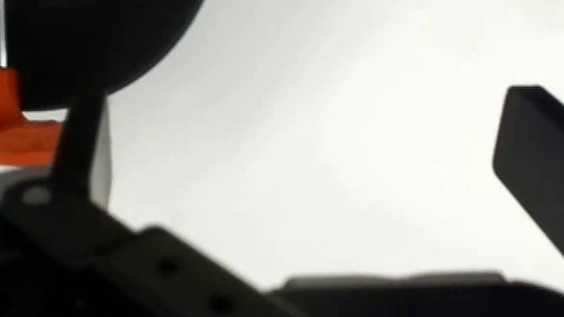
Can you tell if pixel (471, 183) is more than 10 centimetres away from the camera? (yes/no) yes
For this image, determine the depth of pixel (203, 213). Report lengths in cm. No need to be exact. 37
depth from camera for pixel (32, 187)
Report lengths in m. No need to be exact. 0.11
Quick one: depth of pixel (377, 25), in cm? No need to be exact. 31
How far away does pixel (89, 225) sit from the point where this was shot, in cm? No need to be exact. 10
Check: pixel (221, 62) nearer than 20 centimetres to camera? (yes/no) no
